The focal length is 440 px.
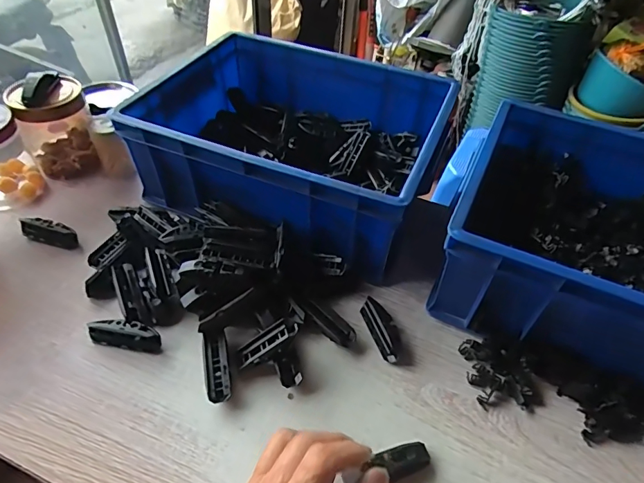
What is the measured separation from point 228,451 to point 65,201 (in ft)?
1.31

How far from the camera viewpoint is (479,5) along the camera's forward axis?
1.38 meters

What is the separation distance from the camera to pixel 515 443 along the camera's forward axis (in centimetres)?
37.8

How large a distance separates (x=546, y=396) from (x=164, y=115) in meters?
0.52

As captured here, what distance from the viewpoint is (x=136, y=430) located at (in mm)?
371

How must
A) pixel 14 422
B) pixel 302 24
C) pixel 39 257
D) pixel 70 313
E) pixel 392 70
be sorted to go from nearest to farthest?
pixel 14 422
pixel 70 313
pixel 39 257
pixel 392 70
pixel 302 24

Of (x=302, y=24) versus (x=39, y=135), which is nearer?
(x=39, y=135)

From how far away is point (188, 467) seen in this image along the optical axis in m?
0.35

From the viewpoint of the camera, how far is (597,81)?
1276mm

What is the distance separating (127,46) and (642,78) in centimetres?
238.1

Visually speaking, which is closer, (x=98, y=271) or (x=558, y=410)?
(x=558, y=410)

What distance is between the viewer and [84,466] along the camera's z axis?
348 mm

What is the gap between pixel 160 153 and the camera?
1.582ft

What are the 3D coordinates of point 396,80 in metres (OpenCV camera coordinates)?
(0.099, -0.215, 0.584)

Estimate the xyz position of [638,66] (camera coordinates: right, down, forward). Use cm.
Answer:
(84.7, -46.9, 117.5)

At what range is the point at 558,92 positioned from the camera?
134.5 cm

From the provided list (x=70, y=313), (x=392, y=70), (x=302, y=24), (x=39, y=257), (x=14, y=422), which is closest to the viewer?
(x=14, y=422)

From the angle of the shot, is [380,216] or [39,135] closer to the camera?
[380,216]

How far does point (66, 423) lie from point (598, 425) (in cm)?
45.8

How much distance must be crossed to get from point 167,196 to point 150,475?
0.31 m

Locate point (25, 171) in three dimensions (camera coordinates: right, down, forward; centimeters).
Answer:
(-38.4, -9.1, 56.7)

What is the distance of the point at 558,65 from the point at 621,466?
1.25 meters

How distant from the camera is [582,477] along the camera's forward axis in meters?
0.36
